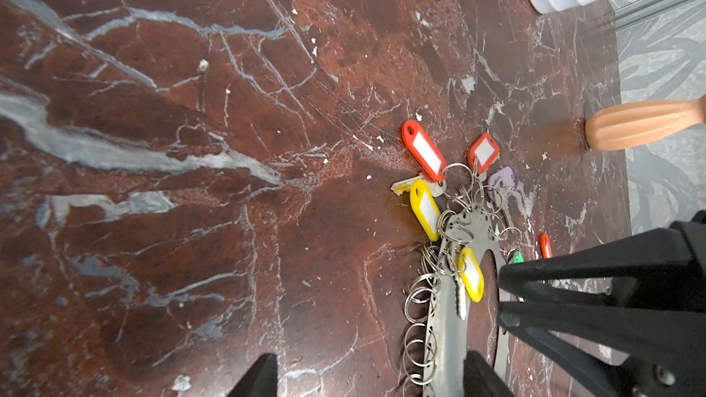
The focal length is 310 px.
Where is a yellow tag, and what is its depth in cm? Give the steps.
Position in the image: (424, 207)
Opposite edges: (413, 183), (438, 236)
Apparent size = √((438 - 413)² + (236 - 183)²) = 59 px
Actual size ≈ 4.1 cm
Depth = focal length × actual size / apparent size = 310 × 4.1 / 59 = 21.5 cm
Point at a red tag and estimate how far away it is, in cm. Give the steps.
Position in the image: (415, 138)
Opposite edges: (404, 123), (443, 178)
Apparent size = √((443 - 404)² + (178 - 123)²) = 67 px
Actual size ≈ 4.8 cm
Depth = focal length × actual size / apparent size = 310 × 4.8 / 67 = 22.2 cm
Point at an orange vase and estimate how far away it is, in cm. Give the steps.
Position in the image: (625, 126)
Opposite edges: (644, 101), (653, 141)
Apparent size = √((653 - 644)² + (141 - 101)²) = 41 px
Actual size ≈ 5.1 cm
Depth = focal length × actual size / apparent size = 310 × 5.1 / 41 = 38.6 cm
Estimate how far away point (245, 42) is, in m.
0.146
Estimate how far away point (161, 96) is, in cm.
12.2
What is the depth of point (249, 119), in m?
0.144
